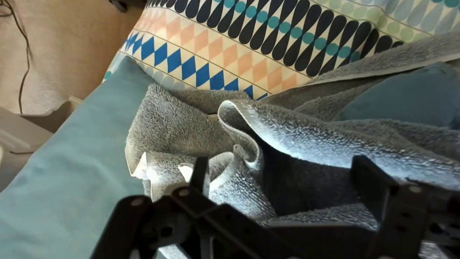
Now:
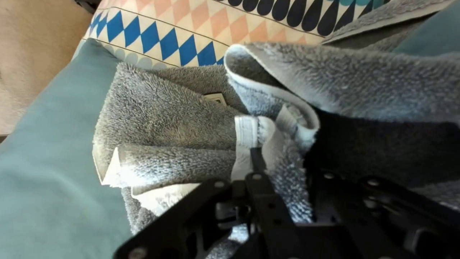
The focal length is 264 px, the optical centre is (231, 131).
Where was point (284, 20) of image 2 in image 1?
[281, 60]
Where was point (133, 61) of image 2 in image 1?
[159, 78]
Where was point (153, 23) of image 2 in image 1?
[178, 49]
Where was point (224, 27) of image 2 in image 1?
[233, 60]
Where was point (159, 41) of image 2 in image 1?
[181, 64]
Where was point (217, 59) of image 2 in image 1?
[225, 84]
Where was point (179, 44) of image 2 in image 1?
[197, 69]
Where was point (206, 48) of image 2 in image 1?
[217, 74]
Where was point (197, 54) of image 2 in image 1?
[209, 78]
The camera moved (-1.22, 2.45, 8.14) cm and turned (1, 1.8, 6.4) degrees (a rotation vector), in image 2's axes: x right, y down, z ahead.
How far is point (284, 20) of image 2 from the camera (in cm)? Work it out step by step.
Match in image 1: (281, 60)
Lens distortion: small
Corrected for the turn = (281, 60) rotated by (-1, -1.8, -6.4) degrees = (264, 61)
Parallax in y = 61 - 20 = 41 px
Pixels from centre = 61 - 131 = -70 px
Depth = (focal length * move down - pixels from centre * move ahead) / parallax = (264 * 2.45 - (-70) * 8.14) / 41 = (646.8 - (-569.8)) / 41 = 1216.6 / 41 = 29.7 cm
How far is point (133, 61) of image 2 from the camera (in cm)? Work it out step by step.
Match in image 1: (159, 78)
Lens distortion: small
Corrected for the turn = (159, 78) rotated by (-1, -1.8, -6.4) degrees = (145, 91)
Parallax in y = 91 - 61 = 30 px
Pixels from centre = 91 - 131 = -40 px
Depth = (focal length * move down - pixels from centre * move ahead) / parallax = (264 * 2.45 - (-40) * 8.14) / 30 = (646.8 - (-325.6)) / 30 = 972.4 / 30 = 32.4 cm
